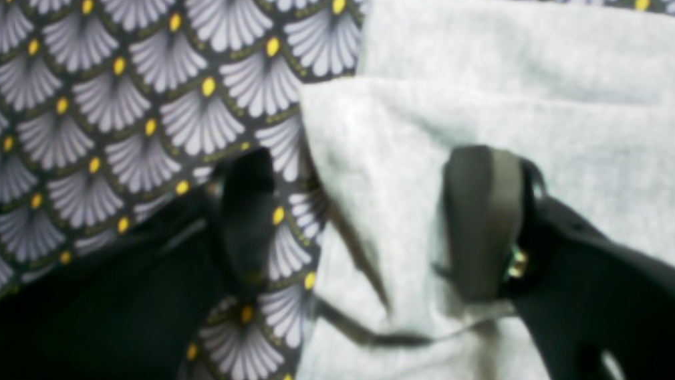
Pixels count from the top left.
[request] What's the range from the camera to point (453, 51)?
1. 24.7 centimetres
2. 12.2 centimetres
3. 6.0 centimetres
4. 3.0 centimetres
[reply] 2
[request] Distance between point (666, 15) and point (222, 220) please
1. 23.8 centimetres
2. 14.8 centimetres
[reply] 2
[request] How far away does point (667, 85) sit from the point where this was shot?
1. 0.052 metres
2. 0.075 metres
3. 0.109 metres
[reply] 3
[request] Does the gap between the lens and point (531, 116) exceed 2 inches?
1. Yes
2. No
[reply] 1
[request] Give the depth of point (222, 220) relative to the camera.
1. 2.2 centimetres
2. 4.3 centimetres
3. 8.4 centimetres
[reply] 3
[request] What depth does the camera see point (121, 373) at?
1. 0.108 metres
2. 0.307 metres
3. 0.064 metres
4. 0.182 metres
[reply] 3
